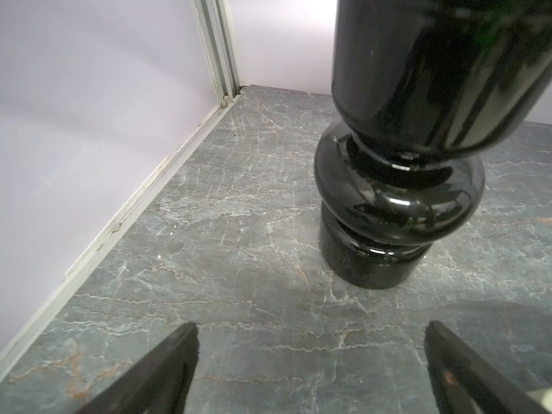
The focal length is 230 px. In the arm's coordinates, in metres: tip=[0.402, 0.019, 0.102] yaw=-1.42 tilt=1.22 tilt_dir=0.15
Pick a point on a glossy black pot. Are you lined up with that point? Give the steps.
Glossy black pot: at (398, 200)
Where the gripper would land if lowered straight down: (304, 374)
Offset right in the image ≈ 0.048 m
Offset up in the image ≈ 0.055 m
Image right, in the arm's axes = (cos(yaw), sin(yaw)) = (cos(-1.42), sin(-1.42)) = (0.150, -0.989)
Image up, in the arm's axes = (-sin(yaw), cos(yaw)) = (0.989, 0.150)
Move = offset right × image right + offset up × image up = 0.048 × (0.150, -0.989) + 0.055 × (0.989, 0.150) = (0.062, -0.039) m
Target = tip + move = (0.402, 0.019) + (0.062, -0.039) = (0.464, -0.020) m
Distance to move = √(0.062² + (-0.039)²) = 0.073 m
Lined up (within 0.02 m)? 0.073 ≥ 0.02, so no
